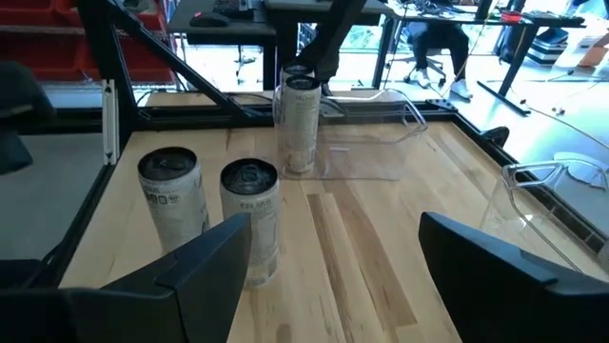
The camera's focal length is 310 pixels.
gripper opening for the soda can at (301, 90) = 0.05 m
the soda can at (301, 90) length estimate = 0.16 m
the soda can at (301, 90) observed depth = 0.45 m
